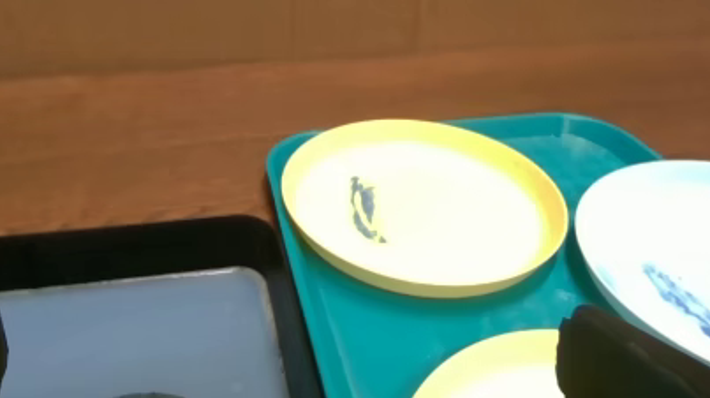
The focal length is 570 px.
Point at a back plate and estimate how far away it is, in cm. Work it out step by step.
Pixel: (434, 205)
Endpoints: (282, 174), (561, 243)
Apparent size = sqrt((561 - 282)**2 + (243 - 174)**2) = 287 px
Physical size ~ 18.2 cm
Depth = focal length * physical size / apparent size = 570 * 18.2 / 287 = 36.1 cm
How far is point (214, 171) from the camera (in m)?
0.439
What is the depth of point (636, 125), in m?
0.512
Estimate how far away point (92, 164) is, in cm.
44.3
